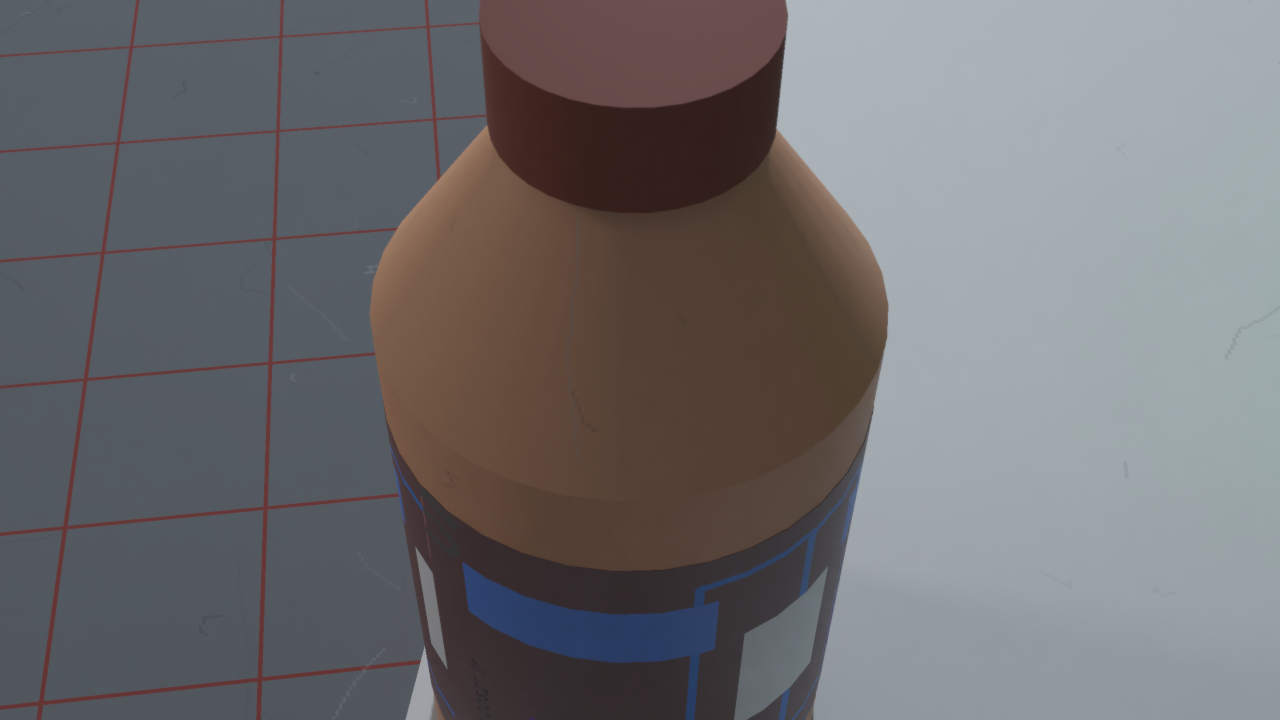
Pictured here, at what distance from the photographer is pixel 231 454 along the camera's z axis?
278 mm

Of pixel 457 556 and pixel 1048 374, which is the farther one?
pixel 1048 374

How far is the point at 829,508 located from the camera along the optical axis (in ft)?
0.587

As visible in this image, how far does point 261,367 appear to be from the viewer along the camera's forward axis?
29.2 cm

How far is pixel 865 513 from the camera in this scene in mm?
269

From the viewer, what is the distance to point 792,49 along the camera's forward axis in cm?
35.7

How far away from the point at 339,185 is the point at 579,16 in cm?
18.7

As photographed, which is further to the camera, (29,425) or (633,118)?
(29,425)

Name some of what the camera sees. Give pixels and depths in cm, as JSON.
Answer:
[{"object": "bottle", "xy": [628, 375], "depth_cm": 15.6}]

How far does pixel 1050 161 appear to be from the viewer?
13.07 inches

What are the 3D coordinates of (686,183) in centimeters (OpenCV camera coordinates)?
(0.4, -1.7, 14.7)

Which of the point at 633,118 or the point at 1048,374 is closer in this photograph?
the point at 633,118

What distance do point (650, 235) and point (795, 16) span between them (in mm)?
227

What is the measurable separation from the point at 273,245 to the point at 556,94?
0.186m

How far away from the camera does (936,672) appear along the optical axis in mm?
248

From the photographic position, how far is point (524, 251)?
0.155 metres

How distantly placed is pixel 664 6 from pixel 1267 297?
0.200m

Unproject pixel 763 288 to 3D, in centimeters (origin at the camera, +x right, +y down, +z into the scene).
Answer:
(1.3, -0.7, 15.8)
